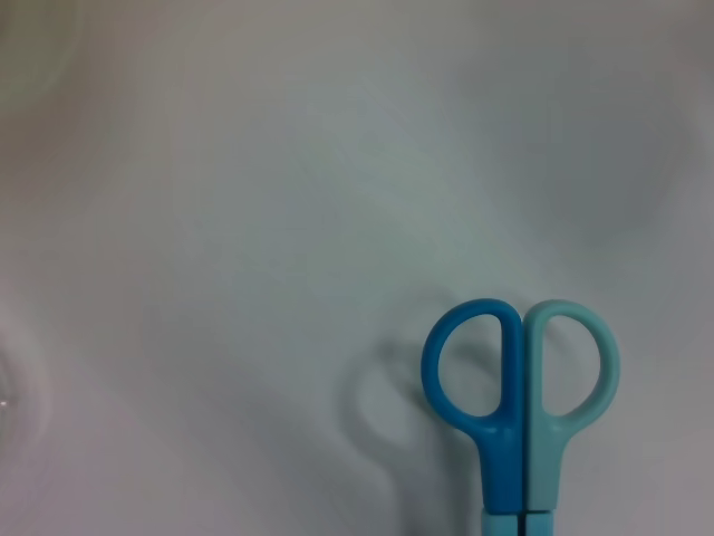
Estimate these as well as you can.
[request] Give the depth of the point at column 28, row 372 relative to the camera.
Options: 42 centimeters | 28 centimeters | 64 centimeters | 19 centimeters
[reply] 19 centimeters
[request] At what distance from the camera does the point at column 21, row 27 appear?
Options: 42 centimeters | 19 centimeters | 13 centimeters | 28 centimeters
[reply] 19 centimeters
[request] What depth does the camera see the point at column 186, row 480 at?
Options: 19 centimeters | 13 centimeters
[reply] 19 centimeters
[request] Depth to the point at column 573, row 409, please.
Options: 30 centimeters | 19 centimeters | 8 centimeters | 12 centimeters
[reply] 19 centimeters
[request] does the camera sit more than 10 centimeters from the point at column 210, row 373
Options: No | Yes
[reply] Yes
[request] If I'm looking through this camera, how far away is the point at column 158, row 40?
Options: 10 centimeters | 20 centimeters
[reply] 20 centimeters
[request] What distance separates the point at column 21, row 27 from the point at column 61, row 304?
Options: 17 centimeters | 8 centimeters | 36 centimeters | 4 centimeters
[reply] 8 centimeters
